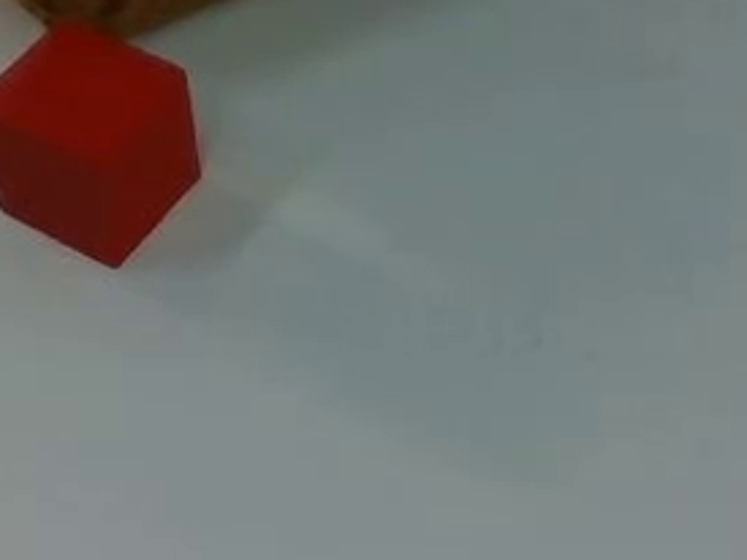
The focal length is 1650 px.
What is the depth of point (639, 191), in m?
0.530
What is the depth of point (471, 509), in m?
0.458
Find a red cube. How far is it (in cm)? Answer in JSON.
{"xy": [88, 137], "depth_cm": 48.7}
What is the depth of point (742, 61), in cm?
56.6
